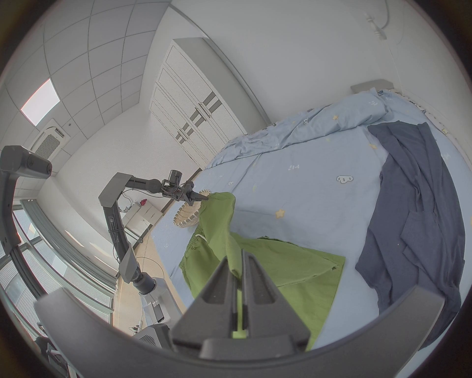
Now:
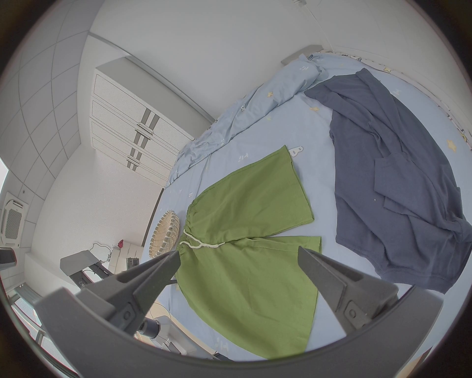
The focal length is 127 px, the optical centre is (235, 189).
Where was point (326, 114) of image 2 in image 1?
[382, 155]
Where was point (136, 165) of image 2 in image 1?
[184, 139]
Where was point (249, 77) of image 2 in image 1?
[316, 92]
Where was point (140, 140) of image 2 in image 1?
[196, 118]
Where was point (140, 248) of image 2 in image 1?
[159, 212]
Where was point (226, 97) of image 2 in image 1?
[289, 105]
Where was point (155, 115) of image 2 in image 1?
[218, 101]
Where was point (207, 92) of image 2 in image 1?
[272, 94]
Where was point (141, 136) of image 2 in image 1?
[199, 115]
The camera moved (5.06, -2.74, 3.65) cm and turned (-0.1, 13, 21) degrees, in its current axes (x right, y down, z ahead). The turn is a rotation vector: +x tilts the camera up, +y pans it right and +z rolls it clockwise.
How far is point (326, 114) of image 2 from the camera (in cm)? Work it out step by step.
Match in image 1: (382, 155)
Lens distortion: too large to triangulate
Estimated depth ≈ 31.3 cm
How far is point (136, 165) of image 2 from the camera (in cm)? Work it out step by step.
Match in image 1: (184, 139)
Lens distortion: too large to triangulate
Estimated depth ≈ 185.9 cm
